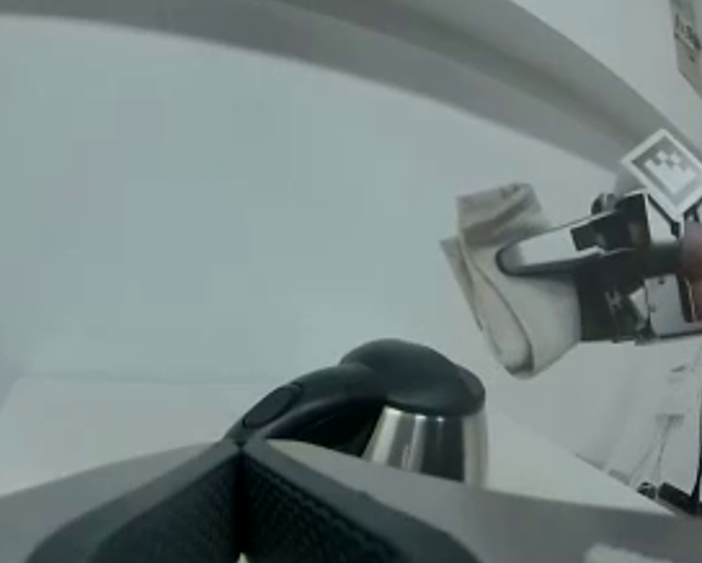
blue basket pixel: not in view
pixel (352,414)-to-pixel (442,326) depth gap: 63 cm
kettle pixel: (393,417)
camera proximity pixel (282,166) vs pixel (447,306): pixel (282,166)
